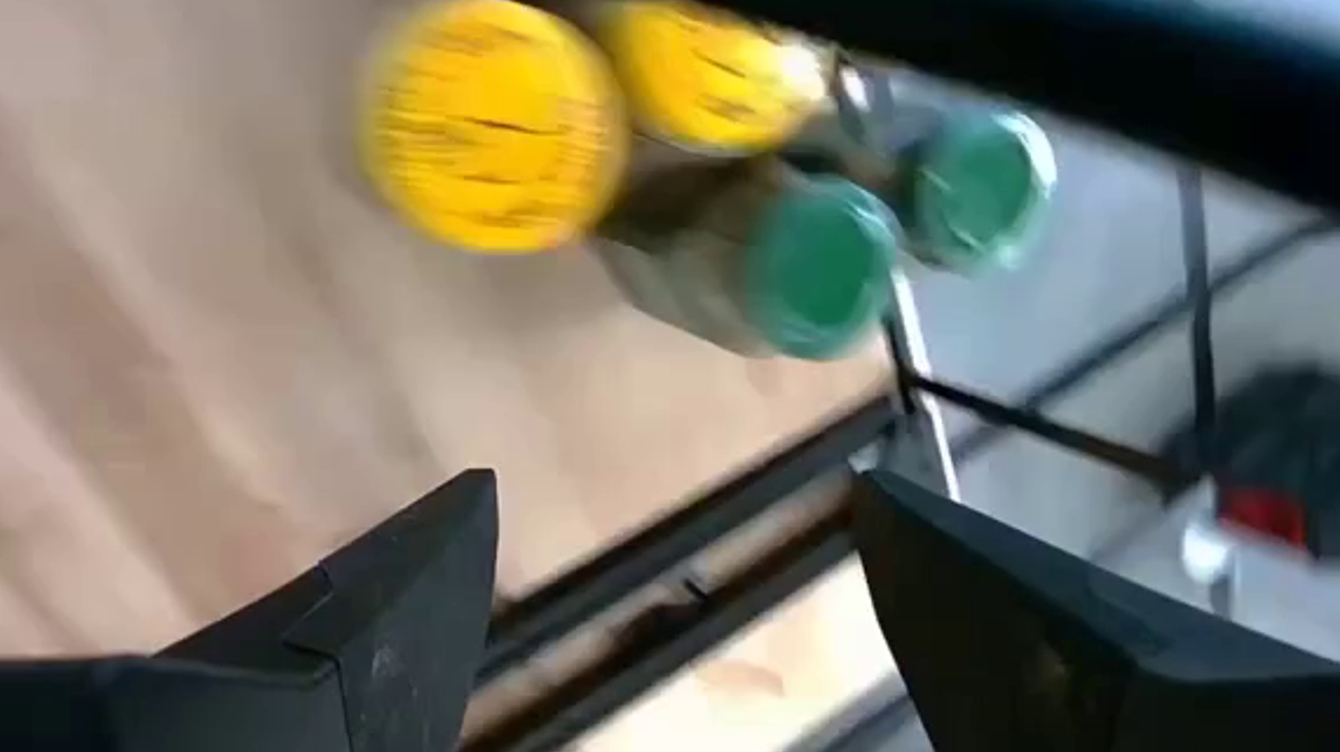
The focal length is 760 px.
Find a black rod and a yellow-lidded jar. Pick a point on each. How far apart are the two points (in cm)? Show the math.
Black rod: pixel (556, 610), depth ≈ 33.3 cm
Yellow-lidded jar: pixel (493, 132), depth ≈ 14.6 cm
Gap in the image plane ≈ 15.1 cm
Depth gap = 33.3 - 14.6 = 18.7 cm
Total distance = √(gap in the image plane² + depth gap²) = √(15.1² + 18.7²) = 24.0 cm
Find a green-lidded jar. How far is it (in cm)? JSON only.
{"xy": [748, 249], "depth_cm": 17.7}
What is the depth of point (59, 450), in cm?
26.7
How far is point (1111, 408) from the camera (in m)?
1.80
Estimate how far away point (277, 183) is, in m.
0.27
